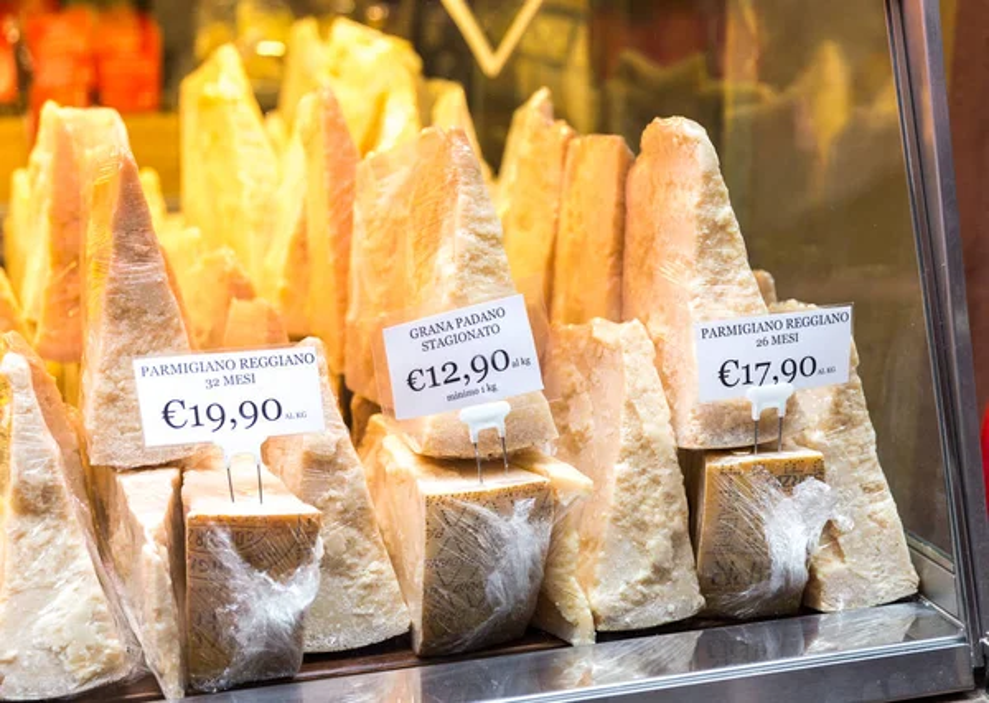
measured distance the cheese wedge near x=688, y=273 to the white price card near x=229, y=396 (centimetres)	29.1
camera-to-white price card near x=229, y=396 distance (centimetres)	99.4
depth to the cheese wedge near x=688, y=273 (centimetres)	109.4
